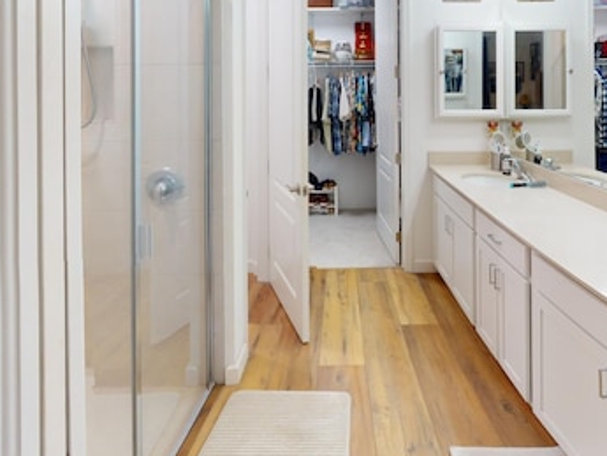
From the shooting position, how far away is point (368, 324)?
355 centimetres

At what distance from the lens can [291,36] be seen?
10.4 ft

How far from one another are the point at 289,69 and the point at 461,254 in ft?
4.80

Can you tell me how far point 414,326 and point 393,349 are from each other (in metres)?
0.37

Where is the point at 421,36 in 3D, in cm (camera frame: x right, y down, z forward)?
(90, -146, 446)

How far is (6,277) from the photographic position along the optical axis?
0.58 meters

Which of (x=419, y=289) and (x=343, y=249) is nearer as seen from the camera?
(x=419, y=289)

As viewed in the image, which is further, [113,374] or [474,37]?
[474,37]

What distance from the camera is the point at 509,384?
269cm

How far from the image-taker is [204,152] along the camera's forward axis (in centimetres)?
268

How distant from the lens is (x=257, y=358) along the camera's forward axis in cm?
310

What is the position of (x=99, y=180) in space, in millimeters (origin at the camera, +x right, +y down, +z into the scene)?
(-581, -139, 1767)

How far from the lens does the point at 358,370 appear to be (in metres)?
2.91

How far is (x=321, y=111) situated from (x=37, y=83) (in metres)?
6.11

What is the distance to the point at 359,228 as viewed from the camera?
6.37m

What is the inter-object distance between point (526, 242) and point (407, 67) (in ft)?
8.59

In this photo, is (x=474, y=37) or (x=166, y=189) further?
(x=474, y=37)

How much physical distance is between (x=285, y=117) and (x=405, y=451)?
187 cm

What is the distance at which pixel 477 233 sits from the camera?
3.09 metres

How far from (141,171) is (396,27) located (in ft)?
10.6

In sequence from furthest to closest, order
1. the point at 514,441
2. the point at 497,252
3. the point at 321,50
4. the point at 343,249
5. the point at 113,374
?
the point at 321,50
the point at 343,249
the point at 497,252
the point at 514,441
the point at 113,374

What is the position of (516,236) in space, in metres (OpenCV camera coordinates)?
(0.83, 0.03, 2.31)

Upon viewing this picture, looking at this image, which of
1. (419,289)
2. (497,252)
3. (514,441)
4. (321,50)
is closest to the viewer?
(514,441)
